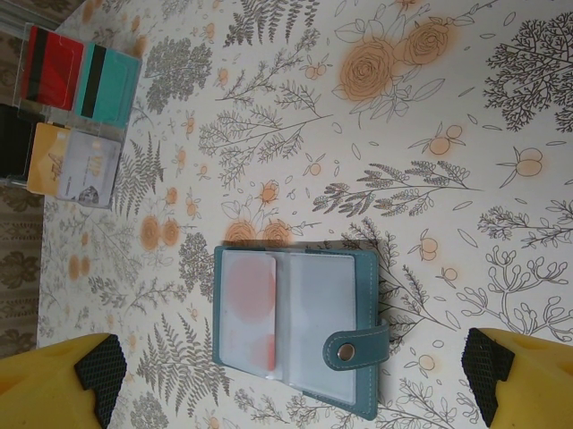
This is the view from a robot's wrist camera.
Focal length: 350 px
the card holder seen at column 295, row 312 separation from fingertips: 0.165 metres
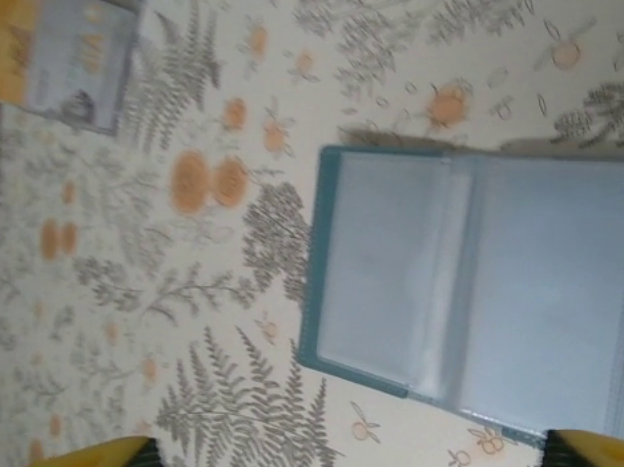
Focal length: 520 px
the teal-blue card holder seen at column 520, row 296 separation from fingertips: 0.114 metres
